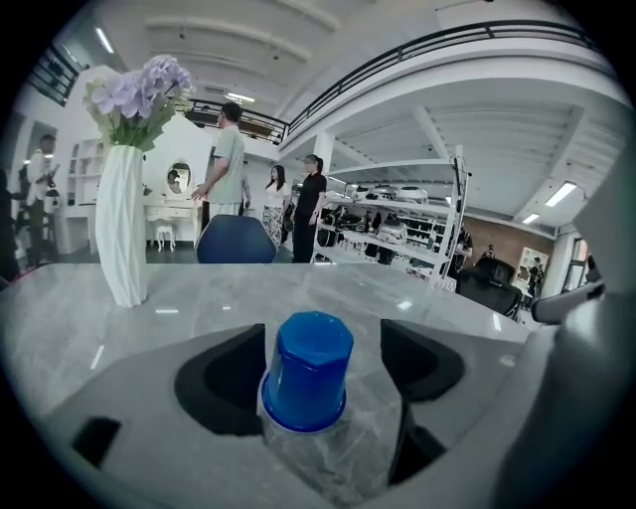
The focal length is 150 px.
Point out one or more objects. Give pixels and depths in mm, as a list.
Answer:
- blue cup (308, 373): 67 mm

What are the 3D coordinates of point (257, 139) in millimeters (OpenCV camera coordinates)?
(-1852, -3131, 3452)

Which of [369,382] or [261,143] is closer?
[369,382]

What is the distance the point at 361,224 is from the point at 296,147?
8.115 feet

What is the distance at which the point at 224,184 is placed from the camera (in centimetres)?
111.6

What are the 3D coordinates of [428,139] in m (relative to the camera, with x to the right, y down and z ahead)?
(1.835, -1.954, 1.947)

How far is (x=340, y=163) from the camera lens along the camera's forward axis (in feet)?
13.386

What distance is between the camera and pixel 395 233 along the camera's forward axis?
1514mm

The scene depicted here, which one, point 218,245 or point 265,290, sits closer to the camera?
point 265,290

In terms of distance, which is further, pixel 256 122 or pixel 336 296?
pixel 256 122

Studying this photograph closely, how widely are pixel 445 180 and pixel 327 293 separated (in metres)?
1.863

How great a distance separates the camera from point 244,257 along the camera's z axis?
78.5 centimetres

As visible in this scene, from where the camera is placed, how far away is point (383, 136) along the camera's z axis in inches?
91.69

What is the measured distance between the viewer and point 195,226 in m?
2.030

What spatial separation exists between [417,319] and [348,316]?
0.141 metres

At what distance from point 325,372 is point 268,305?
0.181 meters

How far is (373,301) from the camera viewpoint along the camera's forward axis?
297mm

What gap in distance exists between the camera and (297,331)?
88 mm
